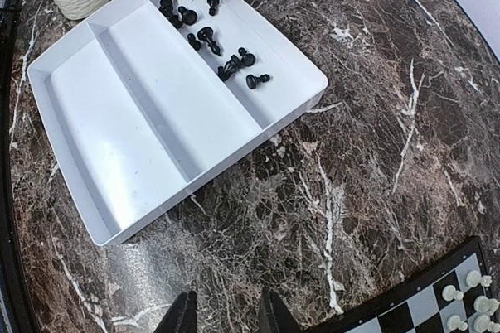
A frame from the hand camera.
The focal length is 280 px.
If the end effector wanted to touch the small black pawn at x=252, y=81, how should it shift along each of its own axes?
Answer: Move 25 mm to the right, 39 mm up and 227 mm forward.
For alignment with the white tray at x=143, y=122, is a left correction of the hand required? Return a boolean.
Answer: True
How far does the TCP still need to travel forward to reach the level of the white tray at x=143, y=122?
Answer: 221 mm along the approach axis.
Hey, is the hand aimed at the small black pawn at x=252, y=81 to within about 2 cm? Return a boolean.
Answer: False
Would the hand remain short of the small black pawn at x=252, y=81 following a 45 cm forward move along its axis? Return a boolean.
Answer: False
